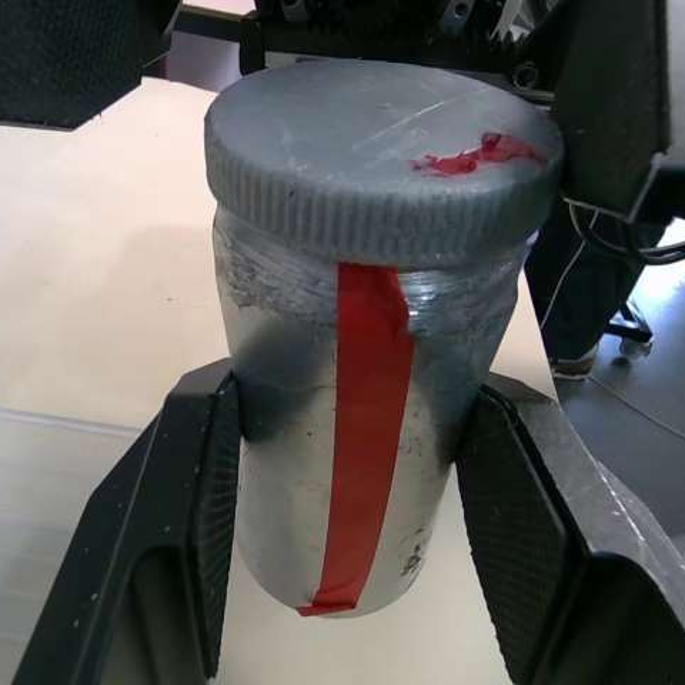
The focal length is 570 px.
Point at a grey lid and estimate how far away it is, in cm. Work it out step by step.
Position in the image: (330, 156)
Edges: (206, 148), (557, 178)
Size in the image = sqrt((557 - 206)^2 + (178 - 148)^2) = 352 px
Physical size ≈ 4.1 cm
Depth = focal length * physical size / size in the image = 570 * 4.1 / 352 = 6.6 cm
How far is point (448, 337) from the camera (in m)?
0.068
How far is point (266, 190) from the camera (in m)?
0.062
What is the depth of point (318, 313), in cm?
6.7
